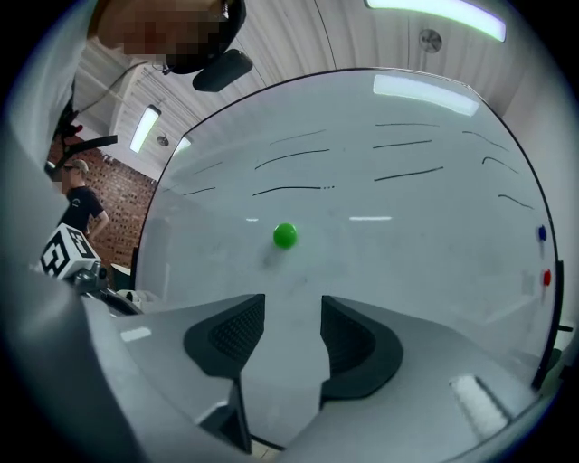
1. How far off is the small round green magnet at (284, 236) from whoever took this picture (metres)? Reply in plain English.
The small round green magnet at (284, 236) is at a depth of 0.140 metres.
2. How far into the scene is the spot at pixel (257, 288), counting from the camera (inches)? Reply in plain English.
The z-distance from the camera to the spot at pixel (257, 288) is 5.8 inches.
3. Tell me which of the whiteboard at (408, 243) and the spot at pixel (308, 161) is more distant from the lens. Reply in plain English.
Between the whiteboard at (408, 243) and the spot at pixel (308, 161), the greater distance from the camera belongs to the spot at pixel (308, 161).
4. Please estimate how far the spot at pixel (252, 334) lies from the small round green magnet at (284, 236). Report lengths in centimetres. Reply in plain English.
The 3D distance between the spot at pixel (252, 334) and the small round green magnet at (284, 236) comes to 9.1 centimetres.
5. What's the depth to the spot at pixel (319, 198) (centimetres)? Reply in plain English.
The camera is separated from the spot at pixel (319, 198) by 15.2 centimetres.
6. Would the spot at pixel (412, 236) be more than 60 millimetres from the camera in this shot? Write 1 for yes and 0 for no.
1
